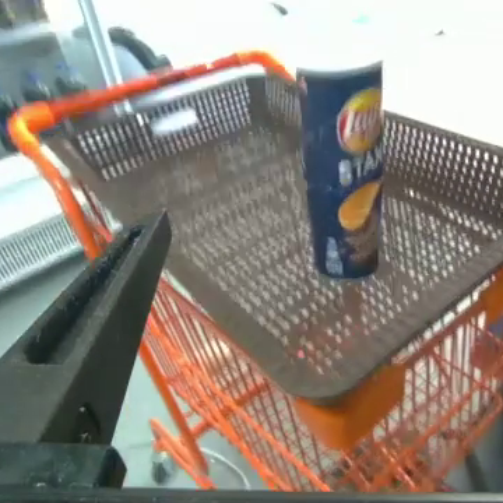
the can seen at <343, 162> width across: 6.6 centimetres.
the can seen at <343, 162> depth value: 36.5 centimetres.
